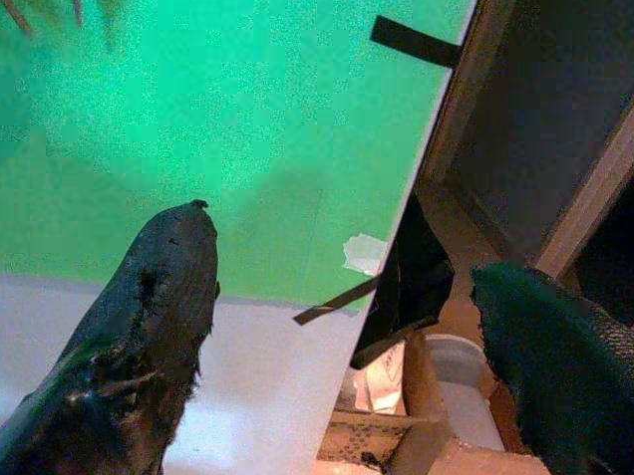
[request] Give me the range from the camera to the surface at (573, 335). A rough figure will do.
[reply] That's 3 inches.
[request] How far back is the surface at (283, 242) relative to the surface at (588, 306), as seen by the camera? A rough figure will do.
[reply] The surface at (283, 242) is farther by 12 inches.
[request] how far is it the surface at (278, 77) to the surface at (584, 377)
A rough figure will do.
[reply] Somewhere around 12 inches.
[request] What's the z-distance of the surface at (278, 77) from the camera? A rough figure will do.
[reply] I'd say 12 inches.
